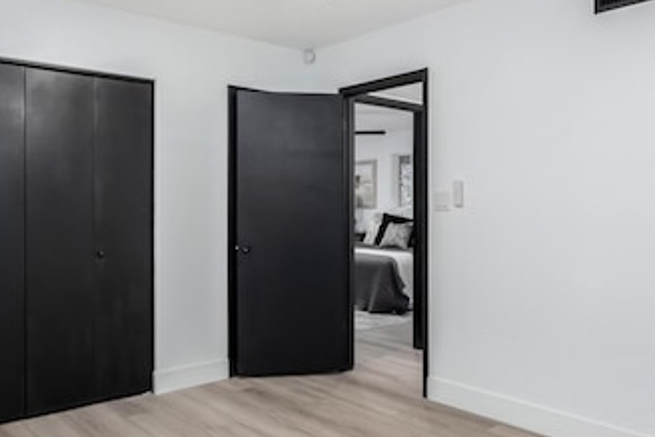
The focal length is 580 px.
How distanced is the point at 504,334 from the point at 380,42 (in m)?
2.16

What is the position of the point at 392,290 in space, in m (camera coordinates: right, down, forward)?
(0.71, 0.78, 6.34)

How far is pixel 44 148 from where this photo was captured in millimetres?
3449

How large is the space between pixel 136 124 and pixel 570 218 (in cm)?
269

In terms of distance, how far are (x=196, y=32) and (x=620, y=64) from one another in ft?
9.02

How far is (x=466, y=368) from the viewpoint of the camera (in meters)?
3.56

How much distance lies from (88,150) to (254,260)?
4.39 feet

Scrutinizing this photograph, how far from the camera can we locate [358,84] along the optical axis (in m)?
4.27

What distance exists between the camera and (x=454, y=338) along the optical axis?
3.62m

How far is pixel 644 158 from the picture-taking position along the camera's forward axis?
2.76m

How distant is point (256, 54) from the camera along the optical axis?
446 centimetres

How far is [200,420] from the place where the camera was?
3.41 m

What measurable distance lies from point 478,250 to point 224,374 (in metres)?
2.03

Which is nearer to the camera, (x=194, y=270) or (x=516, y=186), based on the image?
(x=516, y=186)

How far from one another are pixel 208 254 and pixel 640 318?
9.06ft

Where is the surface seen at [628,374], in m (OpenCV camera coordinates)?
(1.48, 0.76, 2.82)

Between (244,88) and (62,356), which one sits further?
(244,88)

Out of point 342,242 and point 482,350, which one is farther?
point 342,242

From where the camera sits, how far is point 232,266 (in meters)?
4.28

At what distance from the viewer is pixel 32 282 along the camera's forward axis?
342 cm

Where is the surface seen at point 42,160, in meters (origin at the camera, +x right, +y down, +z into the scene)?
(-1.64, -0.34, 3.44)
